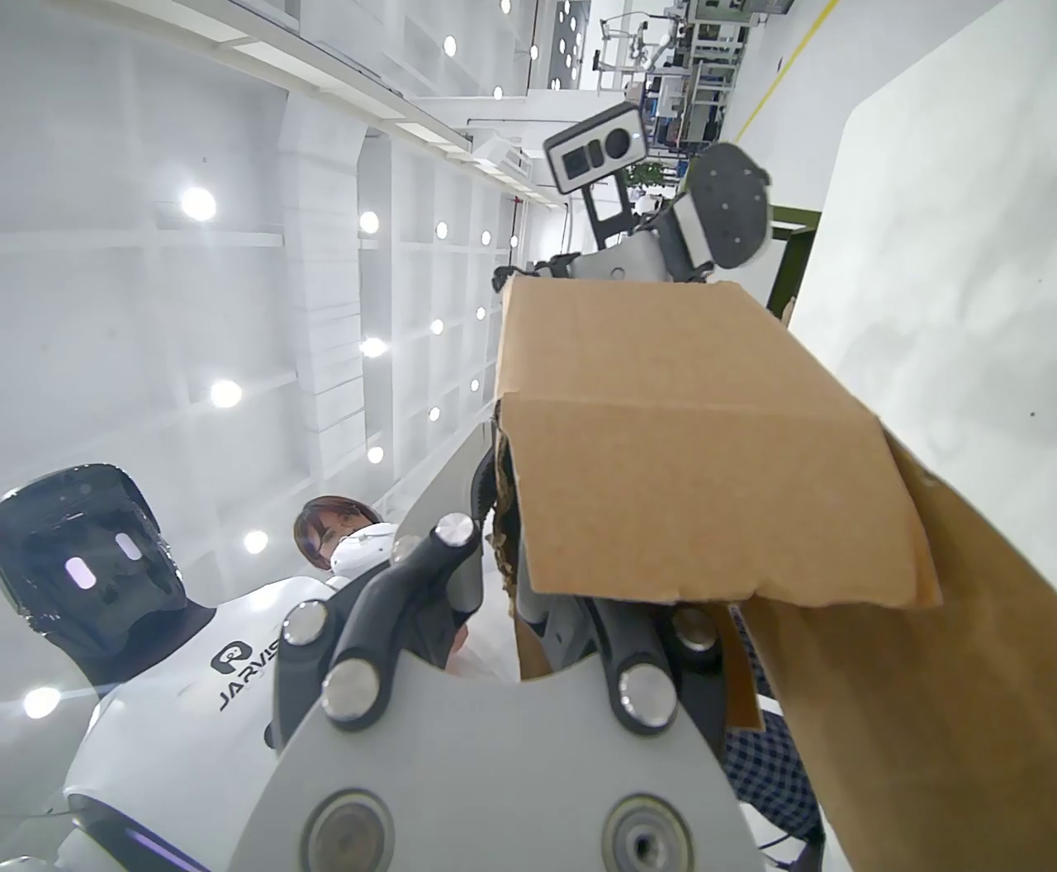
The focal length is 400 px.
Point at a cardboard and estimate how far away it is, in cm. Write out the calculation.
Position in the image: (699, 458)
Edges: (507, 436), (887, 447)
Span in the image = sqrt((887 - 507)^2 + (447 - 436)^2) = 380 px
Actual span: about 7.6 cm
Depth = focal length * actual span / span in the image = 400 * 7.6 / 380 = 8.0 cm
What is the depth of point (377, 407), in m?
5.03
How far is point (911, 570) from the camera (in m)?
0.06
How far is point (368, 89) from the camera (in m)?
3.30
